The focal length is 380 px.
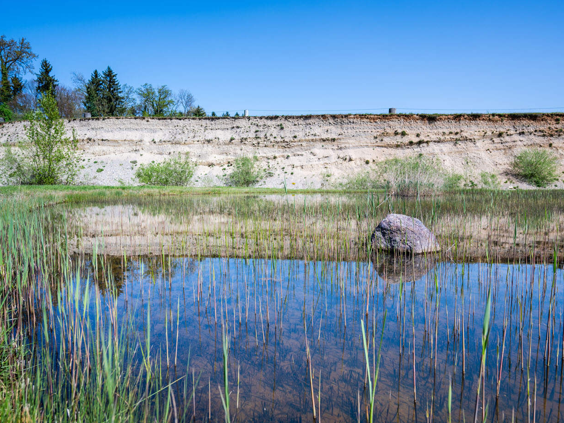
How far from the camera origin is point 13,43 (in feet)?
163

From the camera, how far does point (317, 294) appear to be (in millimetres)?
4630

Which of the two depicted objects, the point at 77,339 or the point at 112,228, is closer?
the point at 77,339

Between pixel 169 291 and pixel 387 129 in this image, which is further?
pixel 387 129

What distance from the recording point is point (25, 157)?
3066 cm

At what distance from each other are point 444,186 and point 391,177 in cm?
359

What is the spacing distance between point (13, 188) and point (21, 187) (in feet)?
6.98

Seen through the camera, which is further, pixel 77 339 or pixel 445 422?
pixel 77 339

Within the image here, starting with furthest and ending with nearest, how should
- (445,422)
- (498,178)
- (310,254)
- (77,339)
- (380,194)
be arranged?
(498,178)
(380,194)
(310,254)
(77,339)
(445,422)

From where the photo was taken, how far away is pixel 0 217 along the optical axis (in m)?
5.25

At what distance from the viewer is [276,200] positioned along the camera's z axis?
666 inches

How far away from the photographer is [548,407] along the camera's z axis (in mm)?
2540

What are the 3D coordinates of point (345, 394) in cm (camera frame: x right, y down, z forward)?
(45, 129, 269)

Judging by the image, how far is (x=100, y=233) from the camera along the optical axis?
831cm

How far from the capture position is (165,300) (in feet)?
14.2

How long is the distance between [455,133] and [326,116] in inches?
459

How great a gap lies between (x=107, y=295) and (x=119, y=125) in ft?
128

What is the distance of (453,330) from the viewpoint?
3.65m

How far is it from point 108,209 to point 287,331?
11082mm

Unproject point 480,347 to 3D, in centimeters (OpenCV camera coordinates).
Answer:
(172, 118, 330)

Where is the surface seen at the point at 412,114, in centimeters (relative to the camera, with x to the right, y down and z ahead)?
(1191, -890, 3493)

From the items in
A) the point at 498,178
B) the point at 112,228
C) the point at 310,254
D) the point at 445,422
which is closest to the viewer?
the point at 445,422

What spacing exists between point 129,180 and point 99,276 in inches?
1180
